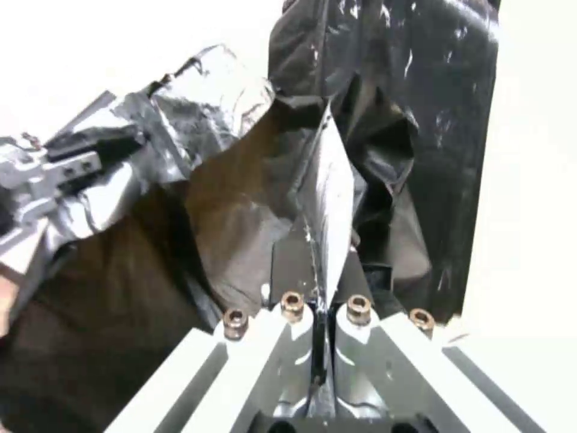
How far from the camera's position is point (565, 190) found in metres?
0.34

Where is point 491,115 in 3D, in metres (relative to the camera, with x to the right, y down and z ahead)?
(0.245, -0.093, 0.348)

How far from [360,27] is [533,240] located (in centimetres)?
29.5

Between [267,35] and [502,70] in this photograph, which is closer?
[502,70]

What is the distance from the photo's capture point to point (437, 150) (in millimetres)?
349

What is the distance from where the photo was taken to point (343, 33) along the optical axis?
36.0 centimetres

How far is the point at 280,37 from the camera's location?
0.42 meters

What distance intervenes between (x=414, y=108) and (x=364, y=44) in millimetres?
84

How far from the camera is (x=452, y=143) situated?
0.35 metres

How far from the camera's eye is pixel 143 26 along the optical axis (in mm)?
567

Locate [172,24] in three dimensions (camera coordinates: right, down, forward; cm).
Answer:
(-21.4, -26.7, 53.4)

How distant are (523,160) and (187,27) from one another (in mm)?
534

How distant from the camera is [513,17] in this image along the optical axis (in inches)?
12.44

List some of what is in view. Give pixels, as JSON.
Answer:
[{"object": "bag", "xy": [241, 199]}]

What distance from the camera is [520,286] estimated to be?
0.38 metres

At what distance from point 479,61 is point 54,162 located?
0.41 m
